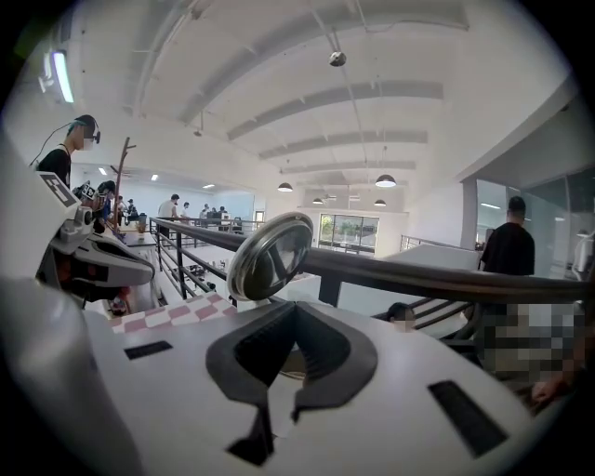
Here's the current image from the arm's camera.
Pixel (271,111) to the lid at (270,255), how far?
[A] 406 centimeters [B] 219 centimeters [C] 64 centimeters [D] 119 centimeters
[A] 406 centimeters
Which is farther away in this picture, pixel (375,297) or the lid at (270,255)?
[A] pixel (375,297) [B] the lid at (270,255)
[A] pixel (375,297)
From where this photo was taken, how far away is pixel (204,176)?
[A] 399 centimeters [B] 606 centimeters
[A] 399 centimeters
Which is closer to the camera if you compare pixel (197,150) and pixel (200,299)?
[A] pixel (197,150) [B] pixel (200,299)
[B] pixel (200,299)
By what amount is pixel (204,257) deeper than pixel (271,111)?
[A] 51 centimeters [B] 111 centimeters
[B] 111 centimeters
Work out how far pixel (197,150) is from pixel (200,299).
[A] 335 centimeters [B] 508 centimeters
[B] 508 centimeters
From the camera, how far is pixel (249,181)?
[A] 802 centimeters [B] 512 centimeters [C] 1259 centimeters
[B] 512 centimeters
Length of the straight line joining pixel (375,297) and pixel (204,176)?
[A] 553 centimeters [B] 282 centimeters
[A] 553 centimeters
